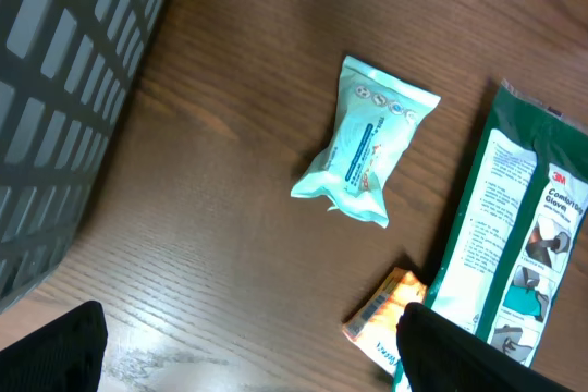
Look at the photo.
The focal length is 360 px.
Which image direction, left or right, takes a centred tool away from the teal packet seen at (384, 107)? Format: JSON
Answer:
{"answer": "left"}
Would the centre of the photo get closer to the teal packet seen at (384, 107) if the teal packet seen at (384, 107) were nudged slightly leftward? Format: JSON
Answer:
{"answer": "yes"}
To drag the grey basket seen at (17, 66) toward the centre of the photo, which way should it be pulled, right or left? Format: JSON
Answer:
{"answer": "right"}
